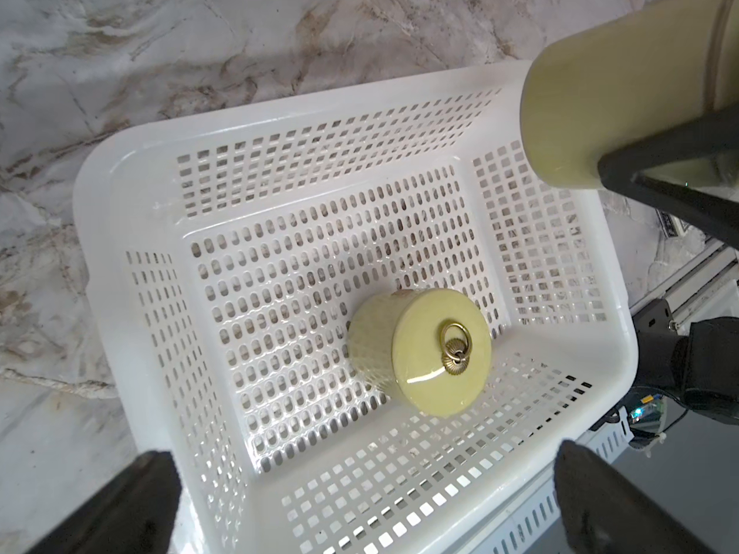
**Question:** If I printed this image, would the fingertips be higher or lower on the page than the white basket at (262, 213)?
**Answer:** Lower.

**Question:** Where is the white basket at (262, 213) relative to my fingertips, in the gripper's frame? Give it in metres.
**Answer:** Left by 0.082 m / down by 0.032 m / forward by 0.223 m.

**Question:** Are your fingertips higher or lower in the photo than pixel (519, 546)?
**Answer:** Higher.

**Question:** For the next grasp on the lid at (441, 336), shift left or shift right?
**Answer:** Right.

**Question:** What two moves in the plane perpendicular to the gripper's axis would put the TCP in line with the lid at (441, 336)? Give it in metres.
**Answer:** Right by 0.049 m / down by 0.080 m.

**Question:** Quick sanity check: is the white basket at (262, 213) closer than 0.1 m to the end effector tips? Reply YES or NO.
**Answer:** NO.

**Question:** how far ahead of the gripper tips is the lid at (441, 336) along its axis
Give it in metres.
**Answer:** 0.143 m.

